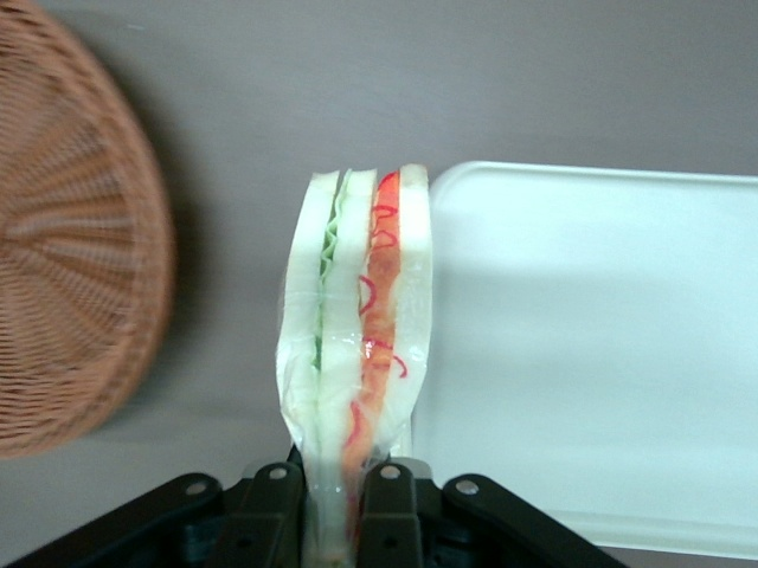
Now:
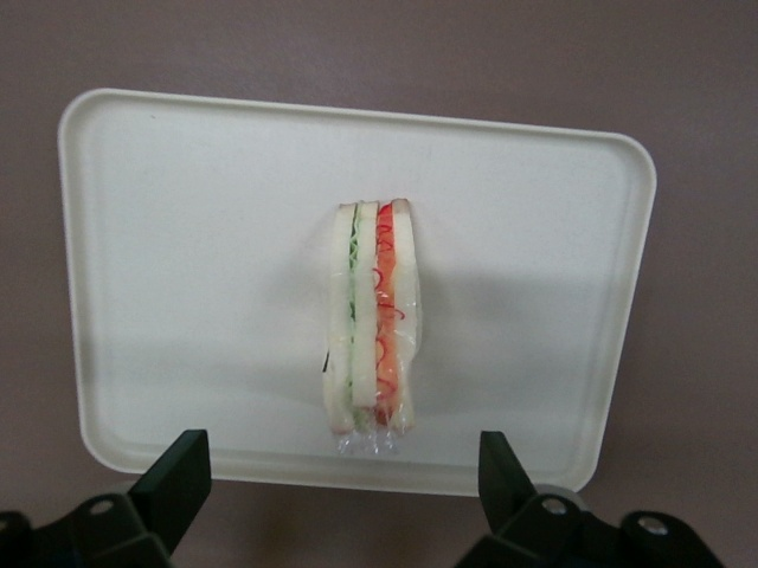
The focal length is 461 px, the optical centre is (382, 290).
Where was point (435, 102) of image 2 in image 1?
out of view
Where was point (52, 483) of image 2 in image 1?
hidden
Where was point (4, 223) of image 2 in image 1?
hidden
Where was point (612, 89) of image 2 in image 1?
out of view
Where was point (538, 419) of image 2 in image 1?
out of view
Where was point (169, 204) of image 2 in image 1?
[520, 269]
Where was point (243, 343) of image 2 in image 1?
[575, 405]
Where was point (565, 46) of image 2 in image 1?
out of view
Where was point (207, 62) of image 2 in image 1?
[576, 130]
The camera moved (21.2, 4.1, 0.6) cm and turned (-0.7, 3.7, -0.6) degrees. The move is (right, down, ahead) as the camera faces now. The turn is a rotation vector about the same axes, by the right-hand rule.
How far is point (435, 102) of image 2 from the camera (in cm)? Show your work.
Match in image 1: out of view, so can't triangulate
Estimated depth ~ 29.0 cm
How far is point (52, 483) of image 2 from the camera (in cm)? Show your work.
Match in image 1: hidden, so can't triangulate
Estimated depth ~ 35.1 cm
